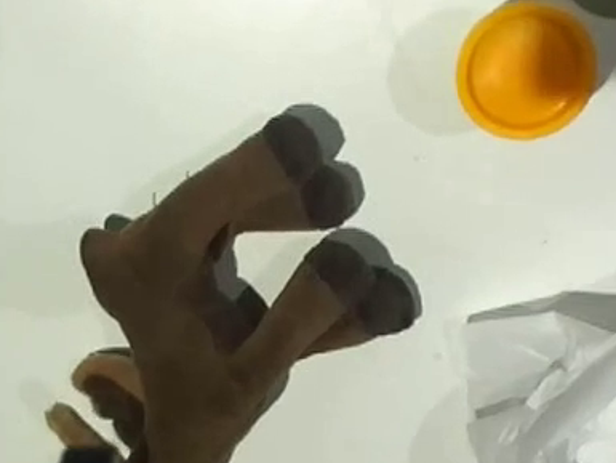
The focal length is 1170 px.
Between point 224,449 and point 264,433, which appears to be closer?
point 224,449

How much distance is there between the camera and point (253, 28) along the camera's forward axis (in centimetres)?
51.8

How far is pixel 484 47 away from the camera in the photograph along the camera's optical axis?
466mm

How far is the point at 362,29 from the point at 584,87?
3.90 inches

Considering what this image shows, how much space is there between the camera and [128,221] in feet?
1.84

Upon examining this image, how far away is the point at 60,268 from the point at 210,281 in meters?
0.10

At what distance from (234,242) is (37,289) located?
110 mm

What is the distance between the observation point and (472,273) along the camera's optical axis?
53.9cm

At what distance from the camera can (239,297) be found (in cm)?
55.4

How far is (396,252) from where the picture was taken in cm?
54.1

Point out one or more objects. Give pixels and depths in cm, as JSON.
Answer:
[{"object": "plush", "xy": [212, 369], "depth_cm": 51.5}]

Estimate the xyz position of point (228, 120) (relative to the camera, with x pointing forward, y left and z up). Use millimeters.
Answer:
(534, 37, 49)

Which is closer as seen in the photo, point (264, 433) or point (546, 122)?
point (546, 122)

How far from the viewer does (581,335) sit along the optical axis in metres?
0.54

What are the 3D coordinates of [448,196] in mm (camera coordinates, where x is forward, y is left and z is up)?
(528, -61, 15)

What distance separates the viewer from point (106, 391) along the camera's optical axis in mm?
569

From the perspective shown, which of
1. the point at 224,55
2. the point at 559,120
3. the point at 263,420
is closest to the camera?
the point at 559,120

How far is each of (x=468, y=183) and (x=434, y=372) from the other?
0.09 metres
